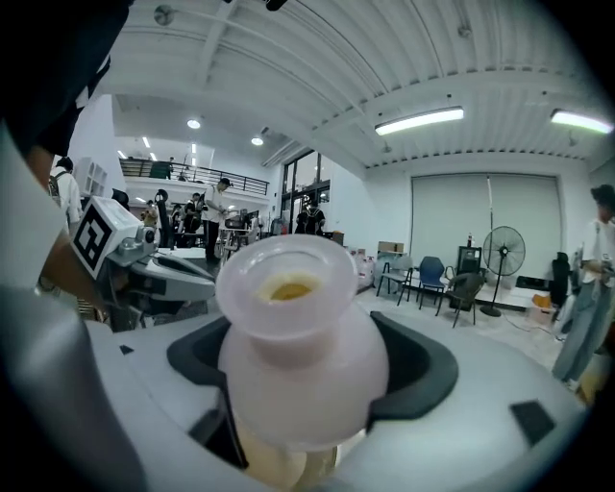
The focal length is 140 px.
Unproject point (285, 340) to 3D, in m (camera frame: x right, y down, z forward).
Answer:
(-0.011, 0.048, 0.063)

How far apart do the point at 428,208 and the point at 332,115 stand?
2.606m

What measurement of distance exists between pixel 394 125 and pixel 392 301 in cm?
261.5

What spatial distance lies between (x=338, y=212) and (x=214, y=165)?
6.702 meters

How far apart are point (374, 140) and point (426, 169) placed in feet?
4.383

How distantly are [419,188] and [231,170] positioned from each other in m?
8.035

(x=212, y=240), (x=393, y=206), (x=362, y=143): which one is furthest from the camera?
(x=393, y=206)

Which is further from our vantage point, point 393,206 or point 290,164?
point 290,164

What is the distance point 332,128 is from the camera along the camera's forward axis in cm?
188.3

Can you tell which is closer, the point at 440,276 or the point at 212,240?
the point at 440,276

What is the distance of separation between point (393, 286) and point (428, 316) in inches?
37.78

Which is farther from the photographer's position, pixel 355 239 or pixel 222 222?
pixel 355 239

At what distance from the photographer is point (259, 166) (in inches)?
291.73

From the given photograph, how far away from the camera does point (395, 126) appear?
4.546 ft

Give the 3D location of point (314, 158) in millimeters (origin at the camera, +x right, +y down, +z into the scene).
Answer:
(258, -3579, 5534)

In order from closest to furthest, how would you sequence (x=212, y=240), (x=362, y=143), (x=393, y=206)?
(x=362, y=143) → (x=212, y=240) → (x=393, y=206)

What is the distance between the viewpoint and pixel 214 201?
7.939 ft

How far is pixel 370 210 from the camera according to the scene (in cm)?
346.1

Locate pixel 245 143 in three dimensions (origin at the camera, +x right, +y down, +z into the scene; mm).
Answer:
(-3121, -4962, 6014)

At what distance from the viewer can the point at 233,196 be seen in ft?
21.912

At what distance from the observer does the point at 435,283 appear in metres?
1.750

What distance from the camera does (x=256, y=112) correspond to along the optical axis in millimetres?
1514

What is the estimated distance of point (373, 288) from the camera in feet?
9.074
